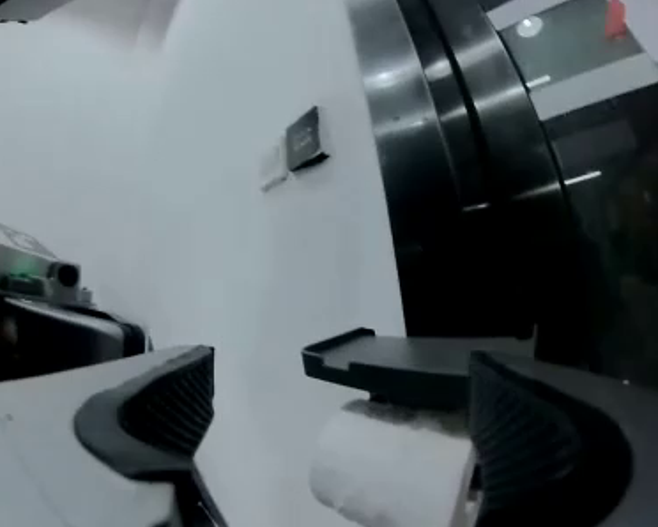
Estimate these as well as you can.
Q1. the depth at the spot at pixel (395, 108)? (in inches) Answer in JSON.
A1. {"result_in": 9.7}

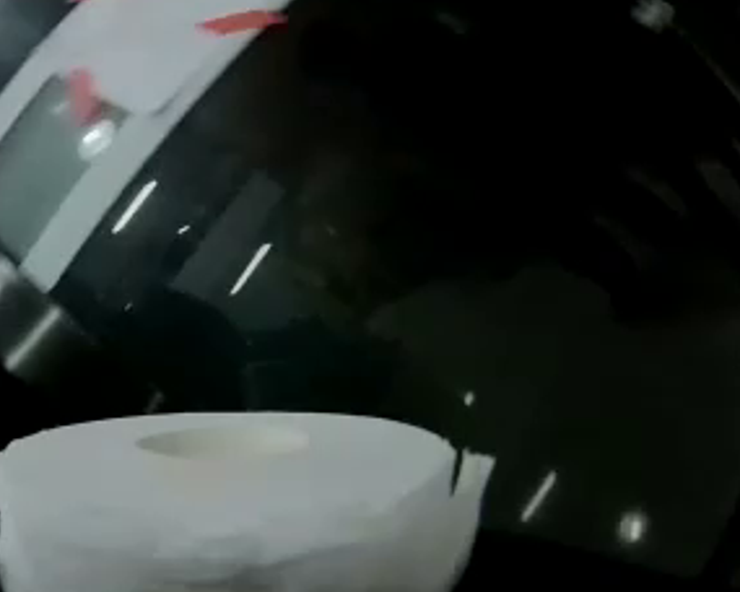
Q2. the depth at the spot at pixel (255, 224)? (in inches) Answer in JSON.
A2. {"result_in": 14.5}

